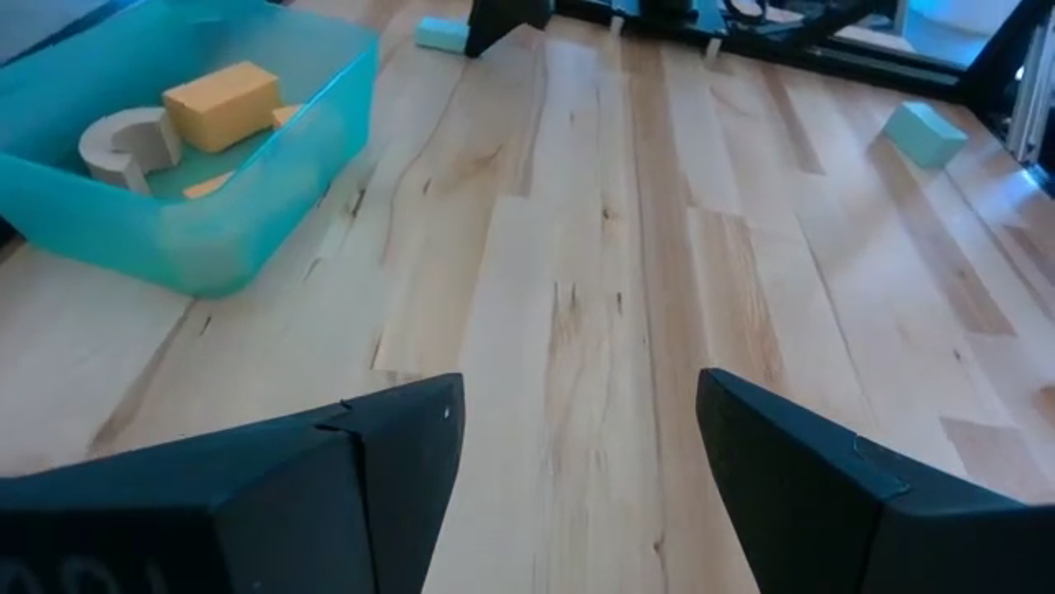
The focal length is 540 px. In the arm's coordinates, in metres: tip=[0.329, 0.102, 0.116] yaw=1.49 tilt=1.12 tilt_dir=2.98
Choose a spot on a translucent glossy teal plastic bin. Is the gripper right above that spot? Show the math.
Translucent glossy teal plastic bin: at (195, 246)
Spot straight below the gripper: (507, 585)
Error right in the image ~ -0.143 m
Error up in the image ~ 0.112 m
Image right, in the arm's axes = (cos(yaw), sin(yaw)) = (cos(1.49), sin(1.49)) = (0.081, 0.997)
Image up, in the arm's axes = (-sin(yaw), cos(yaw)) = (-0.997, 0.081)
Move = error right * image right + error up * image up = -0.143 * (0.081, 0.997) + 0.112 * (-0.997, 0.081) = (-0.123, -0.133) m
Target = tip + move = (0.329, 0.102) + (-0.123, -0.133) = (0.206, -0.031) m
Length of the move = sqrt((-0.123)**2 + (-0.133)**2) = 0.181 m
Lined up (within 0.02 m)? 0.181 >= 0.02, so no
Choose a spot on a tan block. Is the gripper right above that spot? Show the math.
Tan block: at (221, 106)
Spot straight below the gripper: (507, 585)
Error right in the image ~ -0.183 m
Error up in the image ~ 0.239 m
Image right, in the arm's axes = (cos(yaw), sin(yaw)) = (cos(1.49), sin(1.49)) = (0.081, 0.997)
Image up, in the arm's axes = (-sin(yaw), cos(yaw)) = (-0.997, 0.081)
Move = error right * image right + error up * image up = -0.183 * (0.081, 0.997) + 0.239 * (-0.997, 0.081) = (-0.253, -0.163) m
Target = tip + move = (0.329, 0.102) + (-0.253, -0.163) = (0.076, -0.061) m
Length of the move = sqrt((-0.253)**2 + (-0.163)**2) = 0.301 m
Lined up (within 0.02 m)? 0.301 >= 0.02, so no
